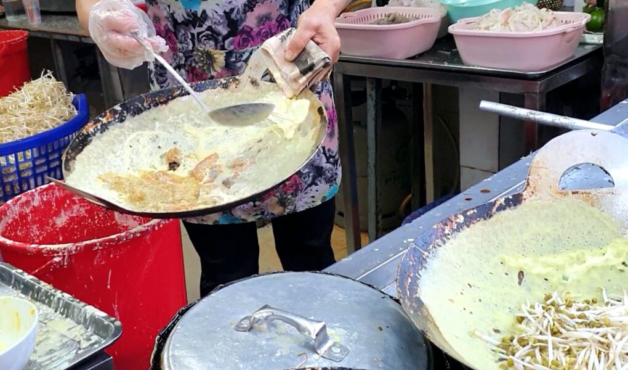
Could you tell me how long the wok at pixel 165,97 is in the real world? (in m) Answer in JSON.
=> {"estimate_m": 0.50}
Depth reading at the metal pipe? (in m) Answer in JSON.
=> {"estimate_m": 1.71}
Distance of the wok at pixel 165,97 relative to the metal pipe at pixel 541,116? (in m) Answer in JSON.
=> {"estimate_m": 0.68}
How far does the wok at pixel 165,97 lie from the point of view of this shot? (in m) Answer in JSON.
=> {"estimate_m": 1.77}
Camera-to-banh xeo crepe at pixel 197,153 range? (in m) Answer in JSON.
=> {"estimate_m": 1.75}
Measure longest side of the banh xeo crepe at pixel 197,153. (in m) Answer in JSON.
=> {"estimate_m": 0.45}
